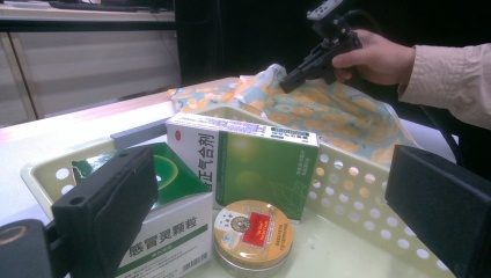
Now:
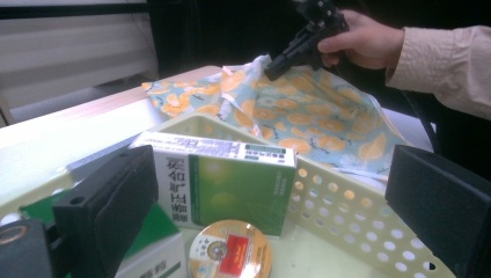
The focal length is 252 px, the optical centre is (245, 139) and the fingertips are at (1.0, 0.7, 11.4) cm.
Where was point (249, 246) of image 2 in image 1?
[271, 222]
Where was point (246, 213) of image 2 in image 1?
[269, 194]
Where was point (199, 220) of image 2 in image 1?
[223, 200]
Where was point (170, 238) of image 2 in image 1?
[202, 195]
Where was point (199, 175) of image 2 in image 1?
[227, 152]
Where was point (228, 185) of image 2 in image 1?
[254, 163]
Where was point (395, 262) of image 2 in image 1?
[416, 249]
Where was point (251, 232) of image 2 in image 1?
[273, 211]
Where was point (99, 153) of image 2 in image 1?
[137, 128]
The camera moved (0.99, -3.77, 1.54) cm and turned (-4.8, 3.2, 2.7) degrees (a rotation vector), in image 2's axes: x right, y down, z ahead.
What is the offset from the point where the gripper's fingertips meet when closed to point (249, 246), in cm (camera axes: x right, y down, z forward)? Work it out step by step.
Same point in image 1: (271, 222)
Lens distortion: small
Without the rotation = (271, 222) rotated by (4.8, -3.2, -2.7) degrees = (260, 198)
Disparity in y = 198 - 246 = -48 px
Pixels from centre = 198 - 139 = 59 px
Depth = (focal length * move down - pixels from centre * move ahead) / disparity = (252 * (-3.77) - 59 * 1.54) / (-48) = (-950.04 - 90.86) / (-48) = -1040.9 / (-48) = 21.7 cm
Right of the camera = (x - centre x) * depth / focal length = (249 - 245) * 21.7 / 252 = 0.3 cm
Down from the camera = (y - centre y) * depth / focal length = (246 - 139) * 21.7 / 252 = 9.2 cm
From the fingertips = (right, down, depth) - fingertips = (0.3, 9.2, 21.7) - (1.0, 0.7, 11.4) = (-0.7, 8.5, 10.3) cm
Is that point where the fingertips would close? no
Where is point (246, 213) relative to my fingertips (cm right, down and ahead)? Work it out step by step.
Same point in image 1: (269, 194)
Lens distortion: small
Without the rotation = (269, 194) rotated by (4.8, -3.2, -2.7) degrees = (257, 171)
Disparity in y = 171 - 213 = -42 px
Pixels from centre = 171 - 139 = 32 px
Depth = (focal length * move down - pixels from centre * move ahead) / disparity = (252 * (-3.77) - 32 * 1.54) / (-42) = (-950.04 - 49.28) / (-42) = -999.32 / (-42) = 23.8 cm
Right of the camera = (x - centre x) * depth / focal length = (246 - 245) * 23.8 / 252 = 0.1 cm
Down from the camera = (y - centre y) * depth / focal length = (213 - 139) * 23.8 / 252 = 7.0 cm
From the fingertips = (right, down, depth) - fingertips = (0.1, 7.0, 23.8) - (1.0, 0.7, 11.4) = (-0.9, 6.3, 12.4) cm
Is that point where the fingertips would close? no
